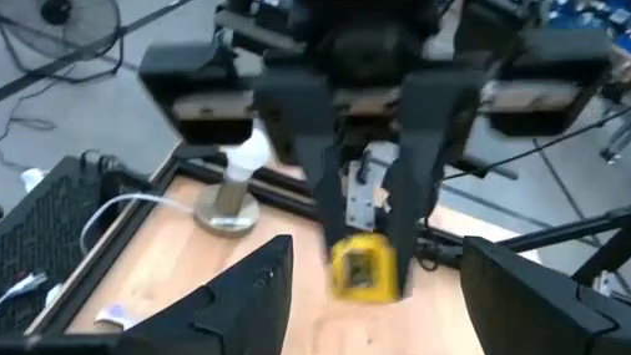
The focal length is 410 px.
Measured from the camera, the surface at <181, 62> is 16.2 cm away.
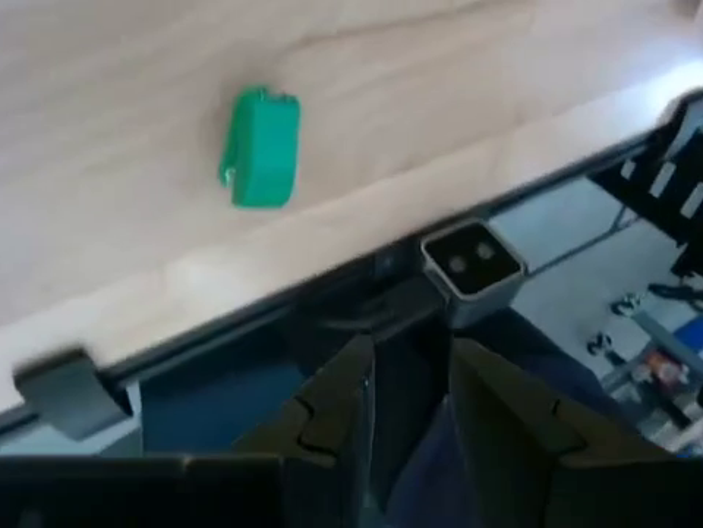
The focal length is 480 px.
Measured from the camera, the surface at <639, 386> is 368.6 cm away.
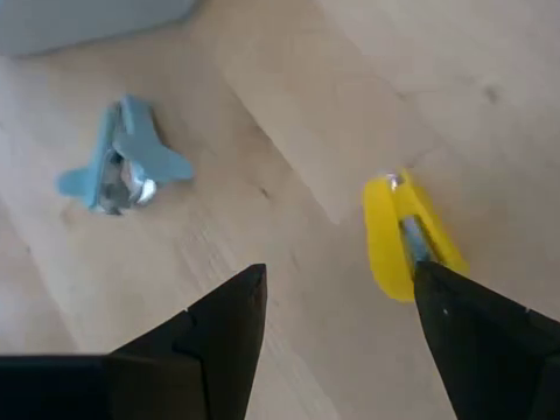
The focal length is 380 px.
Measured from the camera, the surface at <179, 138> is 18.0 cm away.
